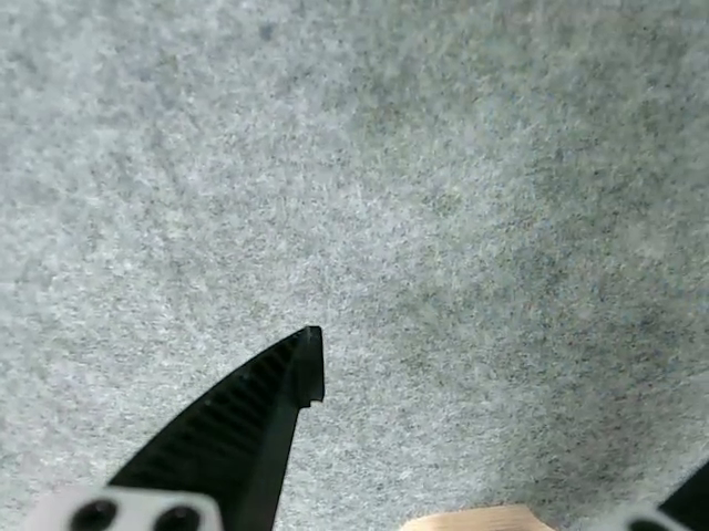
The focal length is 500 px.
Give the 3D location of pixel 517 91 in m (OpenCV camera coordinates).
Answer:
(0.049, -0.047, 0.141)

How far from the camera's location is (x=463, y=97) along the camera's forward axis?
141 millimetres

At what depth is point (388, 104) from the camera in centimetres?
14.1

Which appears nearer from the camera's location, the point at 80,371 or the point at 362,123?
the point at 362,123

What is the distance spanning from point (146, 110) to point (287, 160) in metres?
0.041

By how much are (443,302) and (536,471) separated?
11.0 cm

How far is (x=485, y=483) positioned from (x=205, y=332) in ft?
0.489

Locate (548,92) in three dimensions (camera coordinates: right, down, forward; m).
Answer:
(0.058, -0.047, 0.141)

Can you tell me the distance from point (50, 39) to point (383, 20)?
8.6cm

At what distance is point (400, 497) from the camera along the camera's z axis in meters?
0.236

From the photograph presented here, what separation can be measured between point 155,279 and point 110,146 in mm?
45

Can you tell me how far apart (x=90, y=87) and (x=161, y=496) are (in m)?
0.109

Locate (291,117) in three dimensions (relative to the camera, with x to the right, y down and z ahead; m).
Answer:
(-0.014, -0.040, 0.141)

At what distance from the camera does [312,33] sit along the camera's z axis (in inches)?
5.15

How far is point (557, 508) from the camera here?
24.5 cm

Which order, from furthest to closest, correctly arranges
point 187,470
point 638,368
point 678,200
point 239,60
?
point 638,368
point 678,200
point 239,60
point 187,470

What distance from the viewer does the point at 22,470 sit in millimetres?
217

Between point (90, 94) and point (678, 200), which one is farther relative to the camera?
point (678, 200)

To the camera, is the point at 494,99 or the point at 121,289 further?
the point at 121,289

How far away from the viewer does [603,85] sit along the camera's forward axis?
0.141 meters

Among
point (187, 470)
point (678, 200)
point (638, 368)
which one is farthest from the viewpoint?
point (638, 368)

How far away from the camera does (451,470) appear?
0.747 feet

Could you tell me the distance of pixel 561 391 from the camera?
0.204 m
